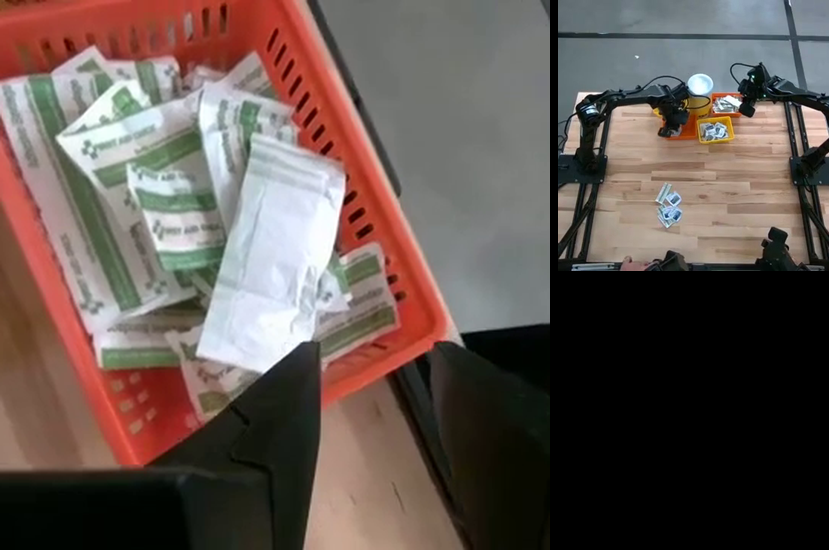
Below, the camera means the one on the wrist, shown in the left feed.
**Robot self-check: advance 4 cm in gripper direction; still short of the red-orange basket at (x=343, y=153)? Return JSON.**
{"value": true}

